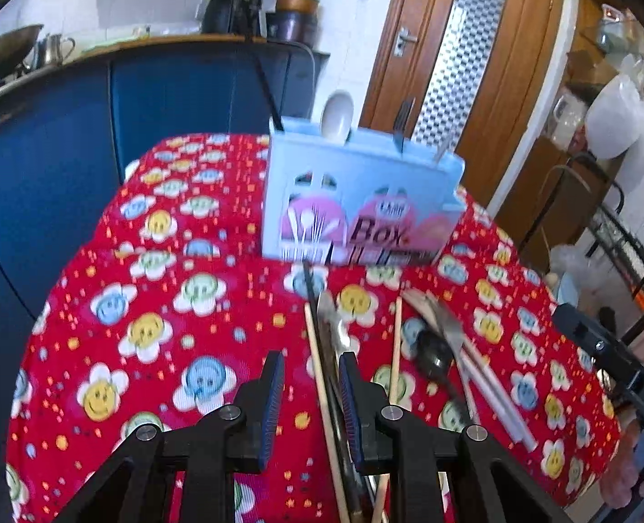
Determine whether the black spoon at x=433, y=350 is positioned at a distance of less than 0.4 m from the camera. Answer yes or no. Yes.
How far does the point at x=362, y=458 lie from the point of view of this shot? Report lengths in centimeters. 6.0 cm.
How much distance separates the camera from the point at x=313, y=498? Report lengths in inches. 4.3 in.
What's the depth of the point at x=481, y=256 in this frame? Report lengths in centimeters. 34.5 cm.
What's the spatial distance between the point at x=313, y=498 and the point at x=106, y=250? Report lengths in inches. 10.4 in.
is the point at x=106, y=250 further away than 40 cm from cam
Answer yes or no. No.
